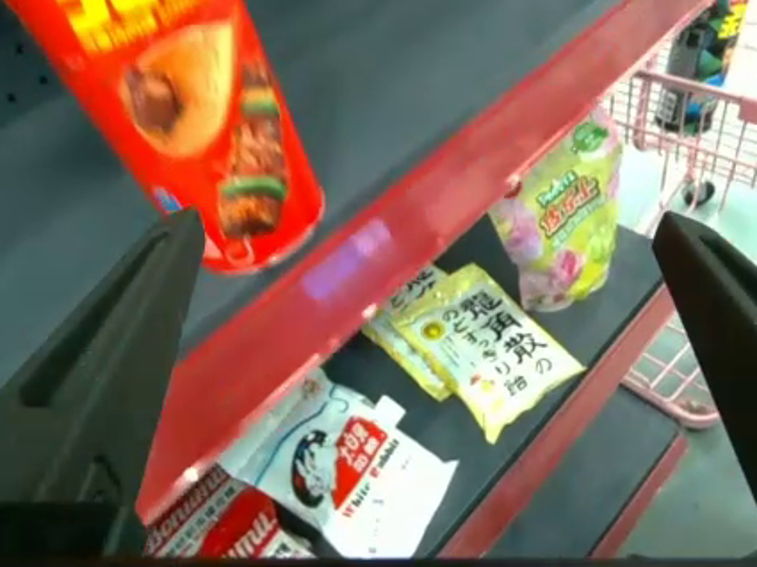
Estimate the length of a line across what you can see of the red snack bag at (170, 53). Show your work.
Actual size ~ 6.4 cm
Opposite edges: (89, 113), (241, 1)
Apparent size = sqrt((241 - 89)**2 + (113 - 1)**2) = 189 px
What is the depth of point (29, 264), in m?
0.298
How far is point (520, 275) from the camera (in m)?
0.669
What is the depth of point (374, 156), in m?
0.272
